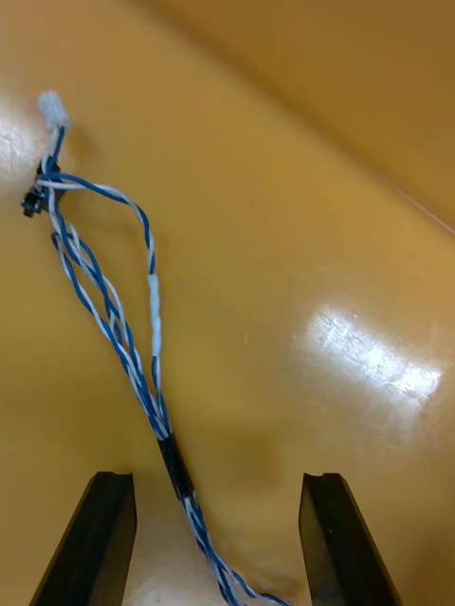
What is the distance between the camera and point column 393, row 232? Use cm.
12 cm
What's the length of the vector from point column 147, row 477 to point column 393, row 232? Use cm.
11 cm
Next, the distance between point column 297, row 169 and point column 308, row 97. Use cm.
2 cm
